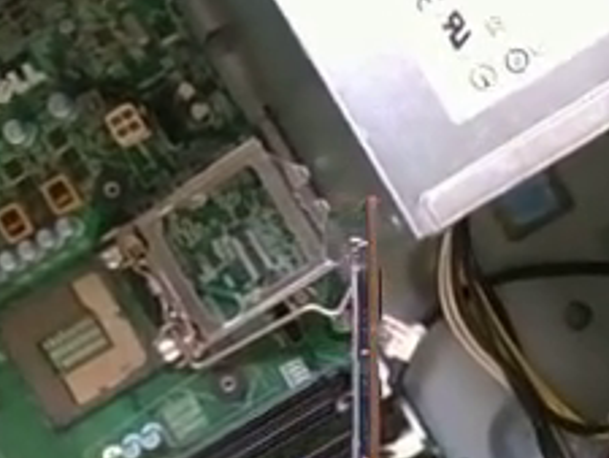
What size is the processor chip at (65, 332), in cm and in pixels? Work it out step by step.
True size ≈ 4.2 cm
Edge pixels: (40, 294), (110, 400)
Size in the image = √((110 - 40)² + (400 - 294)²) = 127 px
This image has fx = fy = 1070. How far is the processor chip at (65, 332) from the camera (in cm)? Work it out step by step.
Depth = focal length × true size / size in the image = 1070 × 4.2 / 127 = 35.4 cm
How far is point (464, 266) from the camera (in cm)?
34.9
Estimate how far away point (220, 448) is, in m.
0.351
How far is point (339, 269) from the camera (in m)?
0.337
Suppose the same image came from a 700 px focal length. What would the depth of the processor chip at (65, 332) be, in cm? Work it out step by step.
Depth = focal length × true size / size in the image = 700 × 4.2 / 127 = 23.1 cm
